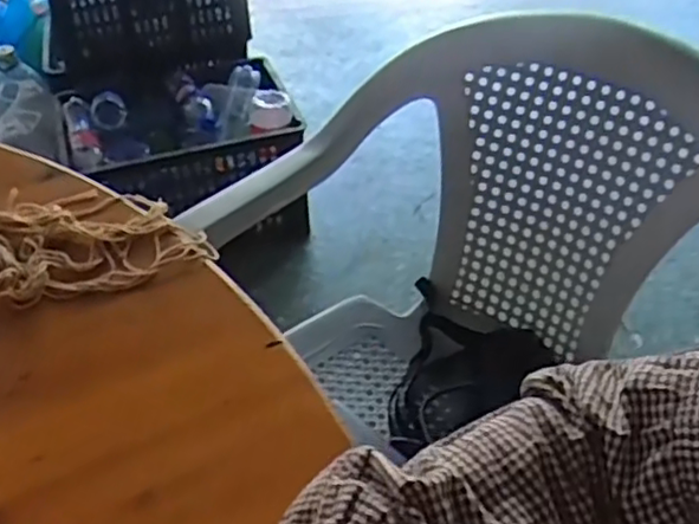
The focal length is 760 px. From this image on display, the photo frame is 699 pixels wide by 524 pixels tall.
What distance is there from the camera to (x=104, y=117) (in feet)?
4.996

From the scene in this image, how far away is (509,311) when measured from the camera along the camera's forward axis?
94.9 cm

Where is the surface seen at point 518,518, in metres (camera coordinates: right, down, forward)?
(0.070, 0.106, 0.323)

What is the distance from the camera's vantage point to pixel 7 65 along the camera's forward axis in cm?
164.1

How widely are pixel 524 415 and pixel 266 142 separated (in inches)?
49.53

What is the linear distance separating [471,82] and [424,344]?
325 mm

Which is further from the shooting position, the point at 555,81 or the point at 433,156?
the point at 433,156

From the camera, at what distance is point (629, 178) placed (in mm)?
789

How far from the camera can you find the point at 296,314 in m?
1.580

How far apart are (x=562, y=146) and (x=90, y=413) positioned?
0.596m

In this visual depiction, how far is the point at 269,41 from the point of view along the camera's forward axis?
239.6cm

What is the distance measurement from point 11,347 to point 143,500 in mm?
143

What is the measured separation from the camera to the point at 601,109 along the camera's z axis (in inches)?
31.43

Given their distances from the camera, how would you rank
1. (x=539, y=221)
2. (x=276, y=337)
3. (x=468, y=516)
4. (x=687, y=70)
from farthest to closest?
(x=539, y=221) > (x=687, y=70) > (x=276, y=337) > (x=468, y=516)

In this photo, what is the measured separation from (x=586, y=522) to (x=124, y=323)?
0.287 m

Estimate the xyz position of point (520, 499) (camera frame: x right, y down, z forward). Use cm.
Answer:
(7.2, 10.0, 32.9)

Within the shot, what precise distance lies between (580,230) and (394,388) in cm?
28.4

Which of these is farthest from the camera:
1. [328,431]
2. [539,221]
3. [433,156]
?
[433,156]

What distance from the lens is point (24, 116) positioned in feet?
5.010

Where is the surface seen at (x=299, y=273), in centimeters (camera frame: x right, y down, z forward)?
(-10.6, 2.5, 160.8)

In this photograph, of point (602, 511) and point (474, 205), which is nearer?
point (602, 511)

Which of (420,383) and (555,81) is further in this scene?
(420,383)

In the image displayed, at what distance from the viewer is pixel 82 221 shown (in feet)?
1.781
